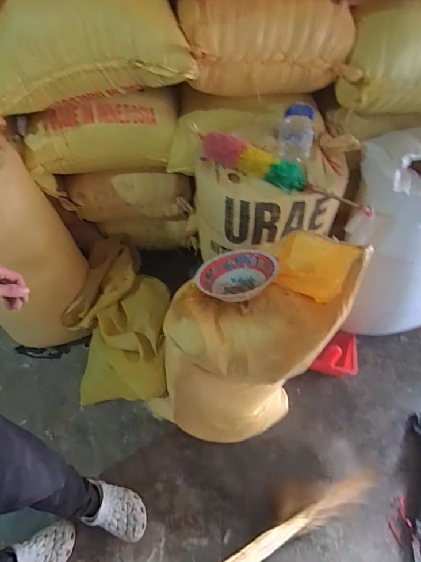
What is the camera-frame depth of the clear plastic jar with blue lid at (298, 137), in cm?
94.7
